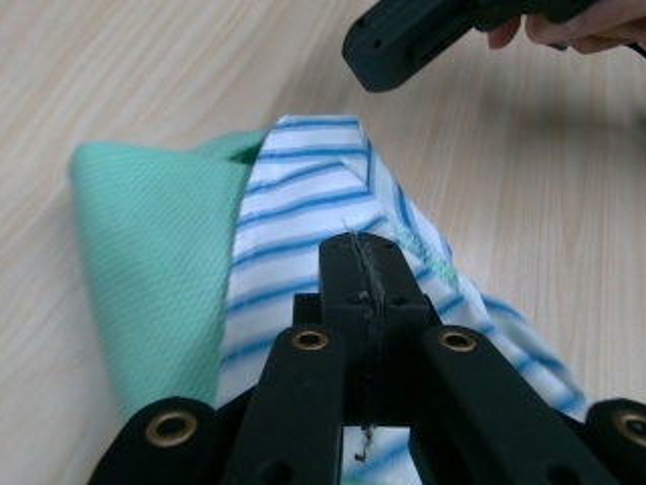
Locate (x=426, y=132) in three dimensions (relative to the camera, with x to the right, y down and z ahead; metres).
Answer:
(0.055, -0.058, 0.231)

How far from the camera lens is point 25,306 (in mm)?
147

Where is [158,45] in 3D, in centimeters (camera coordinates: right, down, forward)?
(-8.3, -9.9, 21.8)

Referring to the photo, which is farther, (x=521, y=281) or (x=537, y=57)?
(x=537, y=57)

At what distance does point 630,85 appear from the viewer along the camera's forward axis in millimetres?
296

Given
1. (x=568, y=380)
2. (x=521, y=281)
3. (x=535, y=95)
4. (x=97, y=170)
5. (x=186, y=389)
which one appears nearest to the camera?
(x=186, y=389)

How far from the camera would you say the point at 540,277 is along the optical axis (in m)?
0.203

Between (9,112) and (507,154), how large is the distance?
0.238m

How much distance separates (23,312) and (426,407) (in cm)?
13.9

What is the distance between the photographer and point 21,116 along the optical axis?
181 millimetres

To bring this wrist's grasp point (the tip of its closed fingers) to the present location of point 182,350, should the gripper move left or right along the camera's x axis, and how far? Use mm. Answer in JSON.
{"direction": "left", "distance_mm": 48}

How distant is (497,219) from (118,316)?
0.172 metres

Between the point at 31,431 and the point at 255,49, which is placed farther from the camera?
the point at 255,49

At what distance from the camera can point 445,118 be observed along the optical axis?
24.0 cm

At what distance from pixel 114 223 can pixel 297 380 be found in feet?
0.357

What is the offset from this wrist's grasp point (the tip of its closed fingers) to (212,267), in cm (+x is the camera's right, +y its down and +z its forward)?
(-4.4, 0.1, 2.9)

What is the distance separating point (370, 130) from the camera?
0.223m

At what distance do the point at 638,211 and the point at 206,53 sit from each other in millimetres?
245

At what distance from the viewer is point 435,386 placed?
0.219 ft

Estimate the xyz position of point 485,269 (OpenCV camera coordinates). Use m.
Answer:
(0.073, 0.012, 0.198)

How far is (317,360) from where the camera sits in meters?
0.067

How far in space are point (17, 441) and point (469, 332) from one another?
0.446 feet

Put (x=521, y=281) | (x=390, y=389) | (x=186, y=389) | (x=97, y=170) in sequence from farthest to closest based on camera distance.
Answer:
(x=521, y=281), (x=97, y=170), (x=186, y=389), (x=390, y=389)

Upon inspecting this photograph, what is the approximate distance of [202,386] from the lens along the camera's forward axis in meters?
0.120

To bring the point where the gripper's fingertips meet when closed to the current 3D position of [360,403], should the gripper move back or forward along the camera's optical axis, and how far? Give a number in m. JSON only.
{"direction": "back", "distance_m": 0.033}

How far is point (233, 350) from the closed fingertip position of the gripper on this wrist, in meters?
0.044

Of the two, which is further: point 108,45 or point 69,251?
point 108,45
